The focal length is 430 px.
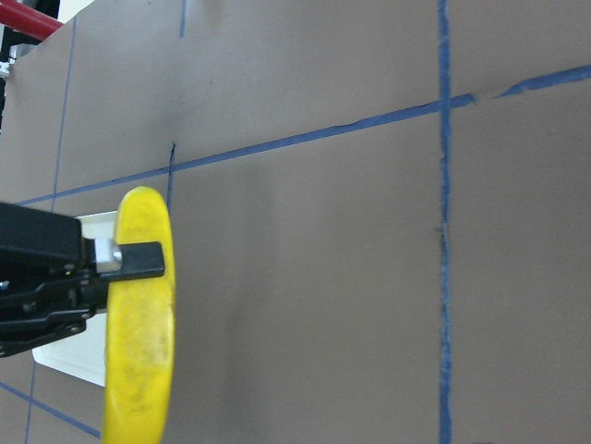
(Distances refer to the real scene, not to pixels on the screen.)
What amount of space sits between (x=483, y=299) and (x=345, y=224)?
0.143 m

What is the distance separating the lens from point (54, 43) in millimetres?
984

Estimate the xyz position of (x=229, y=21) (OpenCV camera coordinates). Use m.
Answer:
(-0.091, -0.269, 0.579)

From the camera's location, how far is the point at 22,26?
3.434 feet

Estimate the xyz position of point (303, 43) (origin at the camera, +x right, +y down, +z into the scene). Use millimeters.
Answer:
(8, -202, 487)

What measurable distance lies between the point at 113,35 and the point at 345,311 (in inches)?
27.50

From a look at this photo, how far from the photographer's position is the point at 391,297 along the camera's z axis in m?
0.381

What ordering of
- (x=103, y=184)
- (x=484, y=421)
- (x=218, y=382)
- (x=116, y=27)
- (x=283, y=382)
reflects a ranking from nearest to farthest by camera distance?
(x=484, y=421) → (x=283, y=382) → (x=218, y=382) → (x=103, y=184) → (x=116, y=27)

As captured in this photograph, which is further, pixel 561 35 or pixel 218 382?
pixel 218 382

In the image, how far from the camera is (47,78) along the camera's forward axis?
97.9 centimetres

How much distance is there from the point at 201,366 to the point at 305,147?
0.294 m

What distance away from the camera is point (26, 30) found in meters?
1.057

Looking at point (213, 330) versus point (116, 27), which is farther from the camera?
point (116, 27)

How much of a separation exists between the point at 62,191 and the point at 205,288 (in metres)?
0.485

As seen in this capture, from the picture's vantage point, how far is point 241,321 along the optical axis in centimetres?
49.1

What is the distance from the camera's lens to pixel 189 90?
61.5 cm

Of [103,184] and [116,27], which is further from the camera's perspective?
[116,27]

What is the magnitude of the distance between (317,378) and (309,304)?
0.234 feet

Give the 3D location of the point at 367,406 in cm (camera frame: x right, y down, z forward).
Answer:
(6.4, 16.5, 38.1)

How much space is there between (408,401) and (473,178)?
0.635 ft

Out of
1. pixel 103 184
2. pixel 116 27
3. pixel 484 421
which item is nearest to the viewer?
pixel 484 421

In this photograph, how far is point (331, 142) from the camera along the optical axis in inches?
17.45

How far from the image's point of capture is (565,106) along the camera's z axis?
31.4 cm
